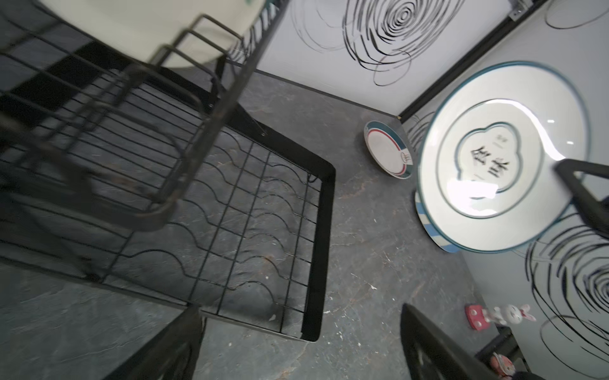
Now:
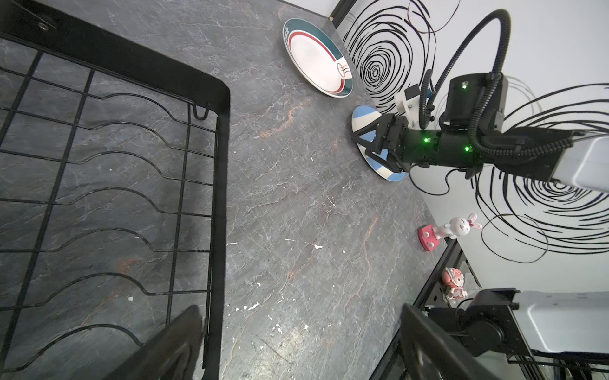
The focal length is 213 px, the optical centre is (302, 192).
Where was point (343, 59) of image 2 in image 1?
[406, 149]
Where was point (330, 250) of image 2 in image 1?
[382, 293]
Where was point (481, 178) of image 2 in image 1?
[537, 272]
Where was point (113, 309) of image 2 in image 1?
[260, 279]
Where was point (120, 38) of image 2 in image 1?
[292, 141]
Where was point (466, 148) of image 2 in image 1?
moved
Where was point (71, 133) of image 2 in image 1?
[260, 182]
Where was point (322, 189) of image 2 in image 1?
[380, 245]
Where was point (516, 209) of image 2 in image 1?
[579, 313]
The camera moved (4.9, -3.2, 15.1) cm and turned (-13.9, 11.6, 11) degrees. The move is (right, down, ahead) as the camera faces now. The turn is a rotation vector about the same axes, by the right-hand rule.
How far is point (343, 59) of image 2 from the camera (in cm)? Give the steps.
Match in image 1: (406, 149)
Lens distortion: small, but non-square pixels can throw off triangulation
Depth by eye ≈ 55.0 cm
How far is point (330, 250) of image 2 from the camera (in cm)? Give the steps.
Match in image 1: (382, 293)
Lens distortion: small, but non-square pixels can throw off triangulation
Depth by eye ≈ 34.3 cm
